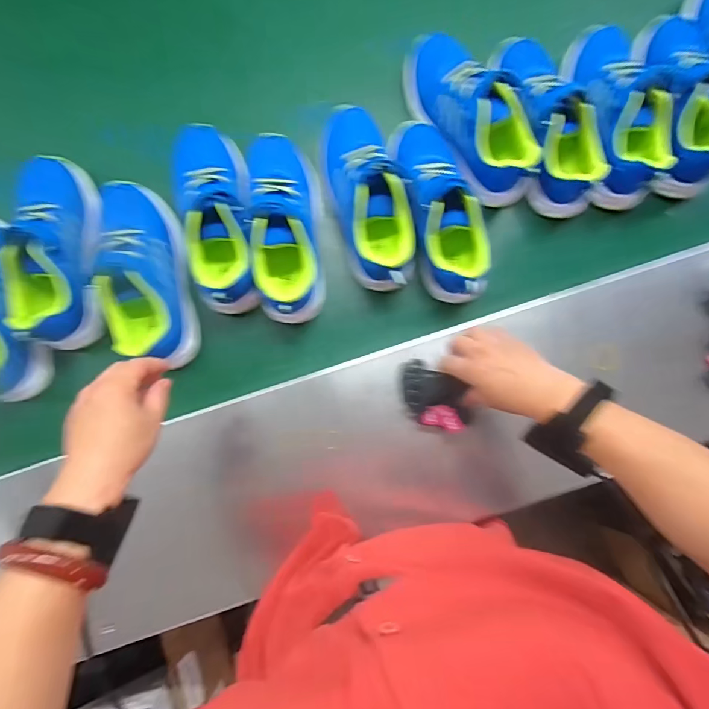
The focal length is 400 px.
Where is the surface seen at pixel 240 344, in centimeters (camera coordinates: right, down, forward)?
(-15.4, -1.3, 53.9)

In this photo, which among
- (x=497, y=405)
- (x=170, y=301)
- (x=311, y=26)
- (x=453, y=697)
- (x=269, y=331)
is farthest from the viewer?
(x=311, y=26)

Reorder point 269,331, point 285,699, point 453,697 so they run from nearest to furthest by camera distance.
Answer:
point 453,697, point 285,699, point 269,331

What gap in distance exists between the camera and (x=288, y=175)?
0.52 meters

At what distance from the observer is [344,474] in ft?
1.74

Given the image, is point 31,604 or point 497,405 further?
point 497,405

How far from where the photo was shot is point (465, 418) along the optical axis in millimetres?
487

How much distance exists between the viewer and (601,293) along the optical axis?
1.751 ft

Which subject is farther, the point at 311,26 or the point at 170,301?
the point at 311,26

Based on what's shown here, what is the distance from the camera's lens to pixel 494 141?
523mm

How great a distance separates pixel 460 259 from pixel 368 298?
13.5 centimetres

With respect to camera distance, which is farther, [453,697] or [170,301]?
[170,301]

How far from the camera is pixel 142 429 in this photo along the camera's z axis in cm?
32.2

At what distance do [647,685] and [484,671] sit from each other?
6.9 cm

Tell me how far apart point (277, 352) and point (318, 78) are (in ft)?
2.34

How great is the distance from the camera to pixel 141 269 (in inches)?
18.60

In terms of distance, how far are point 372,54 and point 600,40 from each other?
1.672 feet

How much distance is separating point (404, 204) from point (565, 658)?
43.9 centimetres

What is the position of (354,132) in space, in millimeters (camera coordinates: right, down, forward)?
(0, -291, 525)

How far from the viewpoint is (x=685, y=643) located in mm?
185

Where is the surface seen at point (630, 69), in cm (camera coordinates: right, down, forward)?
(35.1, -36.2, 50.7)

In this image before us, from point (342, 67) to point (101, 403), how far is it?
91.7 centimetres

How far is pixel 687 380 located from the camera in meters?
0.55
